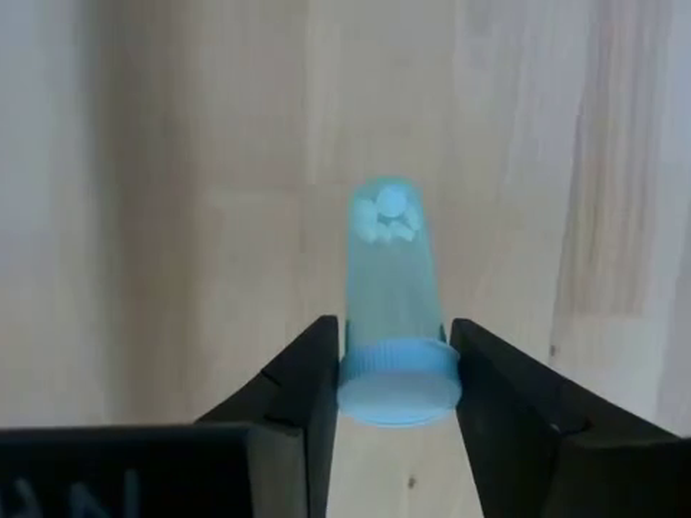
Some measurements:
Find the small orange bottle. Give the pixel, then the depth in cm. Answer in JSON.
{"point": null, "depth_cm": null}

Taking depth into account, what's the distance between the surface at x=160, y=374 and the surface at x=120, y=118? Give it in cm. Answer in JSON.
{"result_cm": 9.2}

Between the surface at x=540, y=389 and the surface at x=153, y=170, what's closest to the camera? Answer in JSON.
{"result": "surface at x=540, y=389"}

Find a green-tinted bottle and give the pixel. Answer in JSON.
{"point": [392, 311]}

